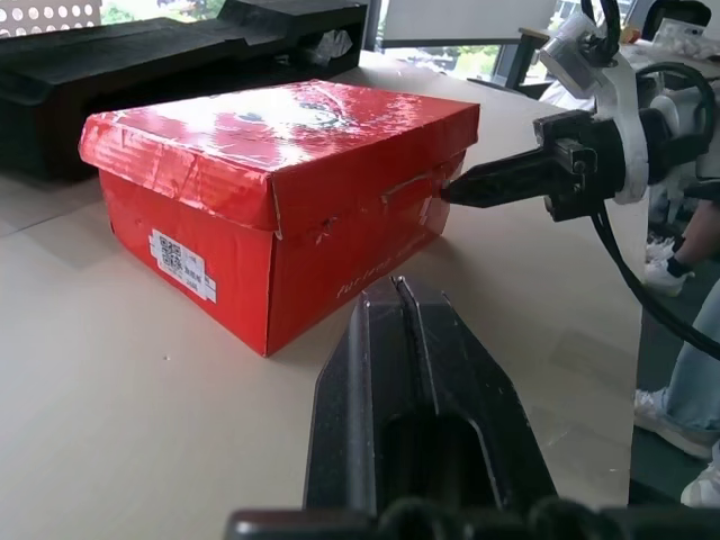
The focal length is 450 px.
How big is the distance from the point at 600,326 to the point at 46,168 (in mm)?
430

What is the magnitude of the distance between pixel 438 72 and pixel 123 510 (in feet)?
2.976

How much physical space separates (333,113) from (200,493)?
228 millimetres

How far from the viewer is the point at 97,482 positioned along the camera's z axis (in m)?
0.179

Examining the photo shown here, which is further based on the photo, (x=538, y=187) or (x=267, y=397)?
(x=538, y=187)

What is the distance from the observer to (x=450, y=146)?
0.971ft

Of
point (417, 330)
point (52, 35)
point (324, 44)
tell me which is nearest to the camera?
point (417, 330)

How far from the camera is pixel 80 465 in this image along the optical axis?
0.183 metres

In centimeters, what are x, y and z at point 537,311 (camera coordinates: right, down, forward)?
(12.5, 2.7, 31.2)

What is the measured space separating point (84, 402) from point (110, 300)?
70 mm

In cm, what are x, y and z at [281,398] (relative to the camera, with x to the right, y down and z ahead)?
(-3.9, 6.3, 22.1)

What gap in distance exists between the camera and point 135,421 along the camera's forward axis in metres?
0.201

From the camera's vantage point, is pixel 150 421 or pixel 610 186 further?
pixel 610 186

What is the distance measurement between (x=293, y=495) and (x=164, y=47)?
0.436 meters

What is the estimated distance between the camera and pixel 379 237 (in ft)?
0.910

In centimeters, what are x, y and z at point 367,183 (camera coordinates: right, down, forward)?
(0.4, -4.8, 23.8)

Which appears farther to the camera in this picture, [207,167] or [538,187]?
[538,187]

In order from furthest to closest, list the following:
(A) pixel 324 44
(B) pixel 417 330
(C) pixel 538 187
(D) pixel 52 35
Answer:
(A) pixel 324 44 > (D) pixel 52 35 > (C) pixel 538 187 > (B) pixel 417 330

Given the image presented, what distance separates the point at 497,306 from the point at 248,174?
0.200 metres

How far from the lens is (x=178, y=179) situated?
21.5 centimetres

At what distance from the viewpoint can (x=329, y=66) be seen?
2.280 ft

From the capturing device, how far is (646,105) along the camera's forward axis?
27.7 centimetres

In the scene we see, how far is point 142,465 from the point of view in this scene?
18.7 cm
